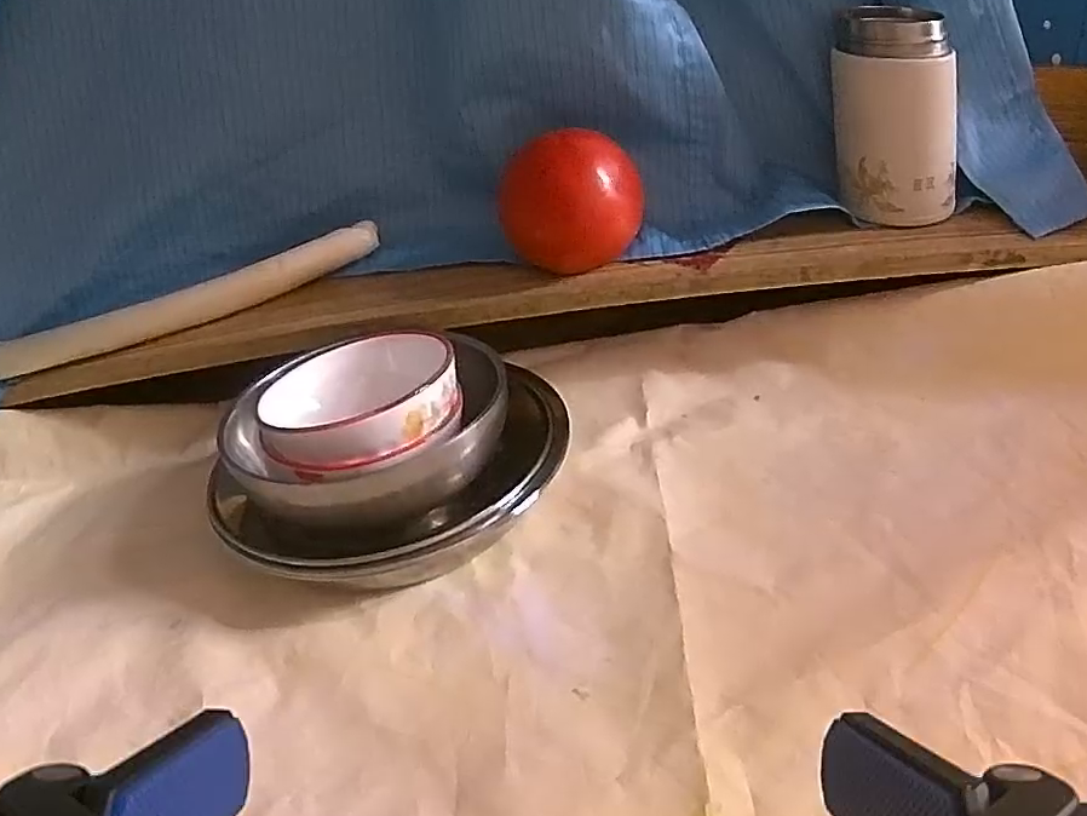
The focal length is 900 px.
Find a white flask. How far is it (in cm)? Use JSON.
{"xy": [895, 118], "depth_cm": 37.8}
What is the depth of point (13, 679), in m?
0.326
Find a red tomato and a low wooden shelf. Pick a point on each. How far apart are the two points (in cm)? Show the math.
Red tomato: at (570, 200), depth ≈ 38.8 cm
Low wooden shelf: at (768, 257), depth ≈ 40.3 cm
Gap in the image plane ≈ 9.6 cm
Depth gap = 40.3 - 38.8 = 1.5 cm
Total distance = √(gap in the image plane² + depth gap²) = √(9.6² + 1.5²) = 9.7 cm
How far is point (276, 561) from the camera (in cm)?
33.2
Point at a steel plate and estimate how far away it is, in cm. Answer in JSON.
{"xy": [525, 463], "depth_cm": 35.3}
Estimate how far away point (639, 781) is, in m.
0.259
